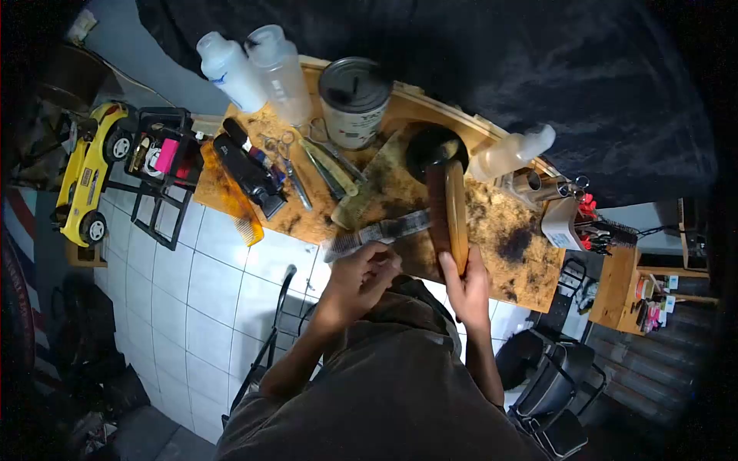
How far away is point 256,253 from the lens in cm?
128.8

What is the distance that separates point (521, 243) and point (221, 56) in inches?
23.13

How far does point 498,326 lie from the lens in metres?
1.308

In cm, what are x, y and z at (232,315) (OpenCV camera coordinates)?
(-81.2, 48.9, 123.2)

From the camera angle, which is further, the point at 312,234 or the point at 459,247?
the point at 312,234

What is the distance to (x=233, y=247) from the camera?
1243 millimetres

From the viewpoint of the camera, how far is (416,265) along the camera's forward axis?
37.9cm

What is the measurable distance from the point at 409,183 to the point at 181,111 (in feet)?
2.777

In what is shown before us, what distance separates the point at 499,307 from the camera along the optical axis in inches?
50.29

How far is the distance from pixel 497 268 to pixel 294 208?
1.252 feet

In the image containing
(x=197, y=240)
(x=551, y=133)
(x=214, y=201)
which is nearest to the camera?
(x=551, y=133)

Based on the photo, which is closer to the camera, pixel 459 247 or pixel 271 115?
pixel 459 247

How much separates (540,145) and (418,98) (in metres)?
0.194

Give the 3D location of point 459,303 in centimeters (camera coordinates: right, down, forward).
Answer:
(13.0, 9.2, 29.6)

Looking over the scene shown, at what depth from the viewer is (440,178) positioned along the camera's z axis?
264 millimetres

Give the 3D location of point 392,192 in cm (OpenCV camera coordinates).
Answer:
(4.5, -7.1, 37.8)

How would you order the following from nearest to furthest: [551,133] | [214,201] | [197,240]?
[551,133] < [214,201] < [197,240]

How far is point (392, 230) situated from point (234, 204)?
0.885ft

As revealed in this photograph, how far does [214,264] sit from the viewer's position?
122.7 centimetres

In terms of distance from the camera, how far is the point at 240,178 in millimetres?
323

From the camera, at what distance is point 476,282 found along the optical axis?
29.0 centimetres

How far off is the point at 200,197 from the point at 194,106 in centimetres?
55.5
